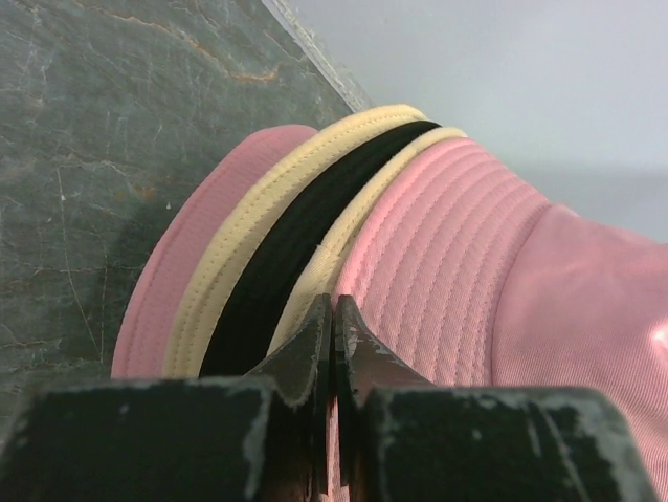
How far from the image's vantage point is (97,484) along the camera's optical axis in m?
0.03

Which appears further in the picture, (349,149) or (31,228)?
(31,228)

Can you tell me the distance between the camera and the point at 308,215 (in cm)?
15.8

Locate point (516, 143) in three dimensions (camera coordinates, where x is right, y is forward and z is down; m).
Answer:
(0.266, 0.587, -0.157)

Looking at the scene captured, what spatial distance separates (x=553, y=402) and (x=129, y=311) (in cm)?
20.9

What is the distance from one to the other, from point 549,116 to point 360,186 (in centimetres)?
48.5

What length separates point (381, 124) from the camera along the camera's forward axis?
7.39 inches

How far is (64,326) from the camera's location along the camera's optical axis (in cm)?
24.8

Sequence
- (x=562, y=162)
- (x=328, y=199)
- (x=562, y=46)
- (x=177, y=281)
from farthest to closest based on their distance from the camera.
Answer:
1. (x=562, y=162)
2. (x=562, y=46)
3. (x=177, y=281)
4. (x=328, y=199)

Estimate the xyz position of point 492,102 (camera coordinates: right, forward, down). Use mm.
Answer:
(206, 523, -193)

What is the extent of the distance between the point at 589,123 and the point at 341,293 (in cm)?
54.7

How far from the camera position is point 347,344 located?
97 mm

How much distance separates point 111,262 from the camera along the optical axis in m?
0.28

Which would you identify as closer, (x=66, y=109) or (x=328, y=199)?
(x=328, y=199)

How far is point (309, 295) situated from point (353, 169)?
0.06 metres

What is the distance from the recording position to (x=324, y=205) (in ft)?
0.52

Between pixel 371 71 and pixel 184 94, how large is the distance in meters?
0.26

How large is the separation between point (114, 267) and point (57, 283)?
0.118 ft

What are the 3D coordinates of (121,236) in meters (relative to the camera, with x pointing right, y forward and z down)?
(-0.147, 0.283, -0.010)

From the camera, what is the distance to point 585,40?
429 millimetres

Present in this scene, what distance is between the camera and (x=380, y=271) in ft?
0.50

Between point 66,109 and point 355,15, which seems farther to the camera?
point 355,15

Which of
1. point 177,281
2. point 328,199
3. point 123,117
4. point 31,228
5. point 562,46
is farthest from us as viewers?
point 562,46
